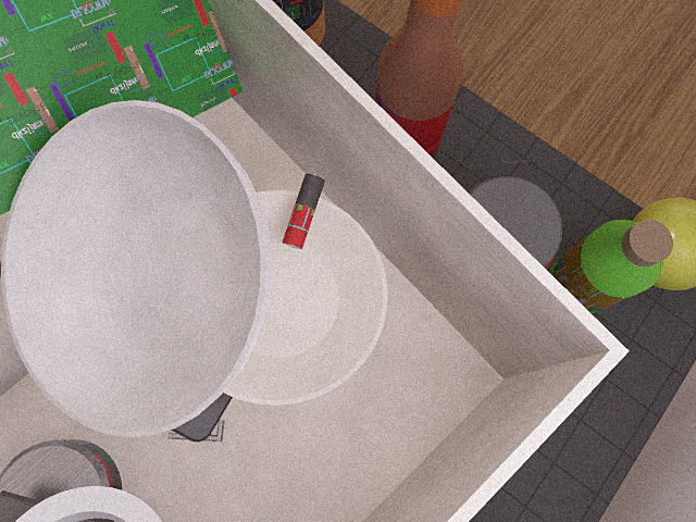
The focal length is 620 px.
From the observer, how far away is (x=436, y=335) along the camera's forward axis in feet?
1.724

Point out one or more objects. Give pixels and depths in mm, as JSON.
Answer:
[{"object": "battery", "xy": [303, 211], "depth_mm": 415}, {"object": "bowl", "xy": [135, 269], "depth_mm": 409}, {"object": "bottle", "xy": [613, 262], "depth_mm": 432}]

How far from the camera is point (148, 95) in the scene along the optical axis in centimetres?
42.2

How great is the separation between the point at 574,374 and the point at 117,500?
0.958 feet

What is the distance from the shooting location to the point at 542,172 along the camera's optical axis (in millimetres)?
566

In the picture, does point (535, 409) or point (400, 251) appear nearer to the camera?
point (535, 409)

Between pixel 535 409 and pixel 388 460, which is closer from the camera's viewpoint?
pixel 535 409

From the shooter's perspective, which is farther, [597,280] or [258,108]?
[258,108]

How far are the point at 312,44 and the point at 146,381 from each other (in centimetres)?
22.3

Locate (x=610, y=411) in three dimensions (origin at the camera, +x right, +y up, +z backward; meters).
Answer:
(0.220, -0.126, -0.513)

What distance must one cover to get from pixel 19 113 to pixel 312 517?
35.2 cm

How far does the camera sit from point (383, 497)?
0.493 m

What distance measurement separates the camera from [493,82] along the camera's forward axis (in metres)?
1.415

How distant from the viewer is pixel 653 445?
0.568 metres

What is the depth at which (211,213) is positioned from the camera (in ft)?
1.263

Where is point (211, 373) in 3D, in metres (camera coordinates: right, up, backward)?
(-0.079, -0.065, -0.364)

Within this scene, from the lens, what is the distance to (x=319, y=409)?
0.510m

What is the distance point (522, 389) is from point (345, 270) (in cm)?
14.4
